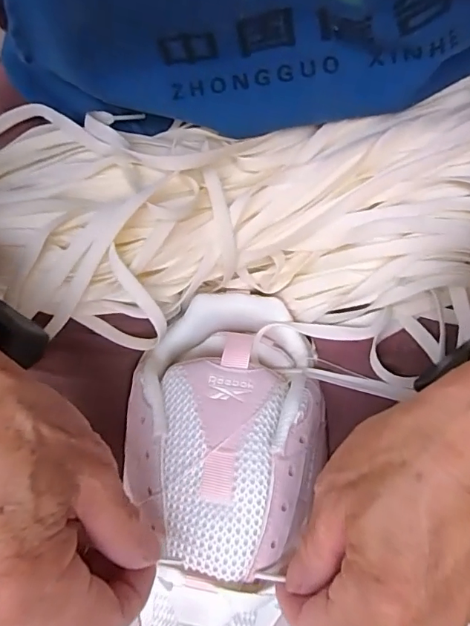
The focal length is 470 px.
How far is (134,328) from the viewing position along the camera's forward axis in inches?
11.67

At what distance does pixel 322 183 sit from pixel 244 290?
3.36 inches

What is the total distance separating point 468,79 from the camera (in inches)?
10.62

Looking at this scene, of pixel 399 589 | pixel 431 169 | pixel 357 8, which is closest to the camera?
pixel 399 589

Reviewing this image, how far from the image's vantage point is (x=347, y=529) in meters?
0.178

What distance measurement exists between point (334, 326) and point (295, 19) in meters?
0.165

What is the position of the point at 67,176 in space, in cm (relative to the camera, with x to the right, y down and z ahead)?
(-9.4, -7.7, 26.4)

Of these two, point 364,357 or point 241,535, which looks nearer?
point 241,535

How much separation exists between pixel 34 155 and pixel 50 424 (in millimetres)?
177

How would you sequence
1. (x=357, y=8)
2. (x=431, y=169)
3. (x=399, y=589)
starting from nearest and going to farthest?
(x=399, y=589), (x=357, y=8), (x=431, y=169)

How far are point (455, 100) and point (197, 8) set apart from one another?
0.519ft

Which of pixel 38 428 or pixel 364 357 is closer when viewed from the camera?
pixel 38 428

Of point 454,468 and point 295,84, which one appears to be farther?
point 295,84

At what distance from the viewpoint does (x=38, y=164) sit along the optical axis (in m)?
0.272

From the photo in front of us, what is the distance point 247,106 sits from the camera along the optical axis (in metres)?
0.258

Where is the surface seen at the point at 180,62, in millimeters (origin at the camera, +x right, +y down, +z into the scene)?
(-29, -134, 247)

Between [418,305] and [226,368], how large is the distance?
0.368 ft

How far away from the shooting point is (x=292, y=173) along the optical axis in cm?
26.0

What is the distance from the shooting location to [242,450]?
239mm

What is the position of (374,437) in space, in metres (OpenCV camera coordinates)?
(0.054, 0.048, 0.184)

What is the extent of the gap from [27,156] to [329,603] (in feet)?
0.899

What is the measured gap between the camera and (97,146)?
26.8 centimetres

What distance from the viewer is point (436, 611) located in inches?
6.37
